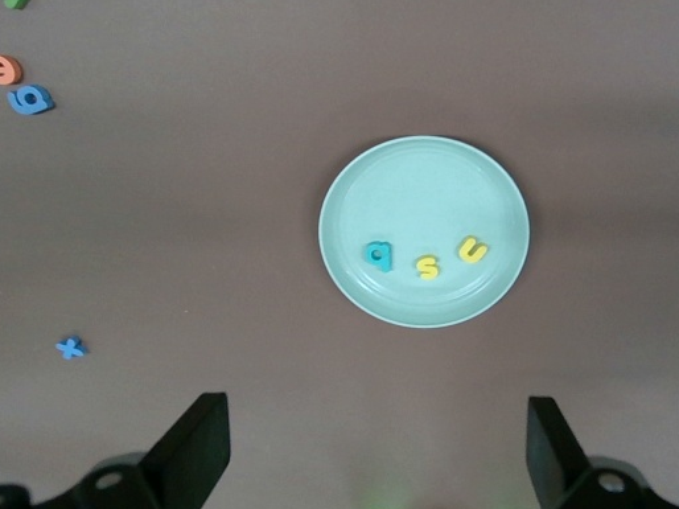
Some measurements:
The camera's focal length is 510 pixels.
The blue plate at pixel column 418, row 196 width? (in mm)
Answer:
about 201 mm
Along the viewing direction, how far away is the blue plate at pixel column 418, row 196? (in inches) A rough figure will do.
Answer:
about 19 in
